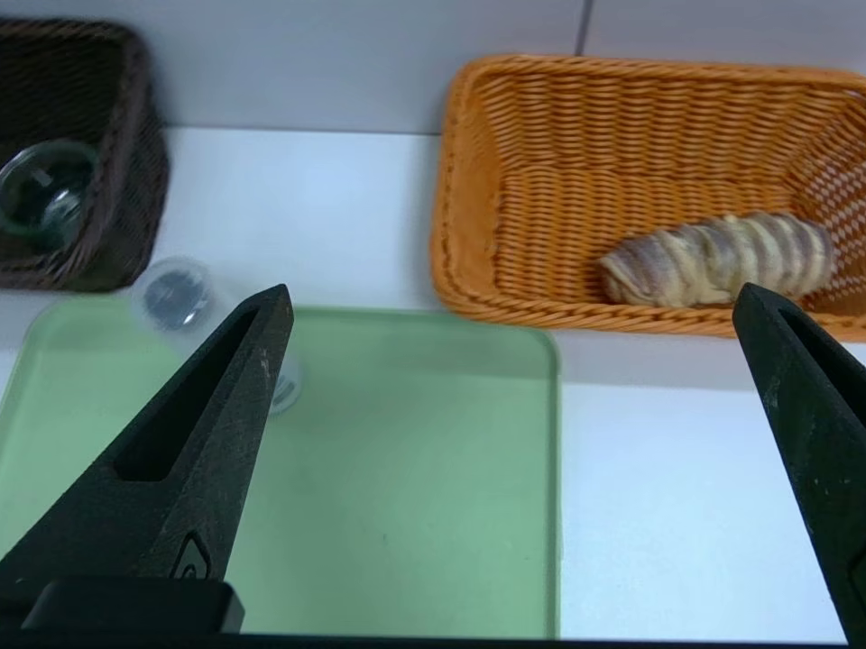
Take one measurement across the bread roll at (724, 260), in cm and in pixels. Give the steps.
Real size ≈ 15.2 cm
Edge pixels: (601, 268), (834, 253)
Size in pixels = √((834 - 601)² + (268 - 253)²) = 233 px
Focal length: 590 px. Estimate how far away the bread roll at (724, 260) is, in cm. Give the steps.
Distance = focal length × real size / size in pixels = 590 × 15.2 / 233 = 38.5 cm
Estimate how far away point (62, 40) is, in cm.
39.6
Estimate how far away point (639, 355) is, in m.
0.412
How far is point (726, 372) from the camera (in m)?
0.405
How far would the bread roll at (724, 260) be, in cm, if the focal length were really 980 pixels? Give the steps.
Distance = focal length × real size / size in pixels = 980 × 15.2 / 233 = 63.9 cm
